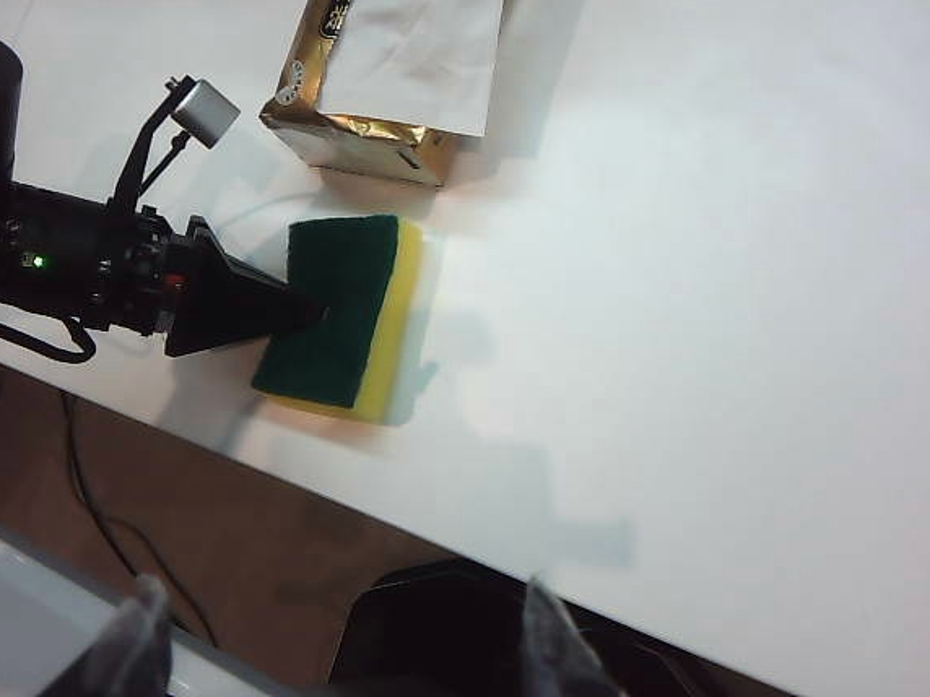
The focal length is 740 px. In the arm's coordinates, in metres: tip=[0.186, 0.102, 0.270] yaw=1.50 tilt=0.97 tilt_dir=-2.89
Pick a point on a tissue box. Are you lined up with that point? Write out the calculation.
Tissue box: pixel (361, 145)
Where the gripper would land if it went straight down: (659, 585)
Offset right in the image ~ -0.122 m
Offset up in the image ~ 0.211 m
Image right, in the arm's axes = (cos(yaw), sin(yaw)) = (cos(1.50), sin(1.50)) = (0.071, 0.997)
Image up, in the arm's axes = (-sin(yaw), cos(yaw)) = (-0.997, 0.071)
Move = offset right * image right + offset up * image up = -0.122 * (0.071, 0.997) + 0.211 * (-0.997, 0.071) = (-0.219, -0.107) m
Goal = tip + move = (0.186, 0.102) + (-0.219, -0.107) = (-0.033, -0.005) m
Distance to move = sqrt((-0.219)**2 + (-0.107)**2) = 0.244 m
Lined up (within 0.02 m)? 0.244 >= 0.02, so no
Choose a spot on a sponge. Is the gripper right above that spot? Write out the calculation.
Sponge: pixel (356, 265)
Where the gripper would land if it went straight down: (659, 585)
Offset right in the image ~ -0.132 m
Offset up in the image ~ 0.151 m
Image right, in the arm's axes = (cos(yaw), sin(yaw)) = (cos(1.50), sin(1.50)) = (0.071, 0.997)
Image up, in the arm's axes = (-sin(yaw), cos(yaw)) = (-0.997, 0.071)
Move = offset right * image right + offset up * image up = -0.132 * (0.071, 0.997) + 0.151 * (-0.997, 0.071) = (-0.160, -0.121) m
Goal = tip + move = (0.186, 0.102) + (-0.160, -0.121) = (0.026, -0.019) m
Distance to move = sqrt((-0.160)**2 + (-0.121)**2) = 0.201 m
Lined up (within 0.02 m)? 0.201 >= 0.02, so no
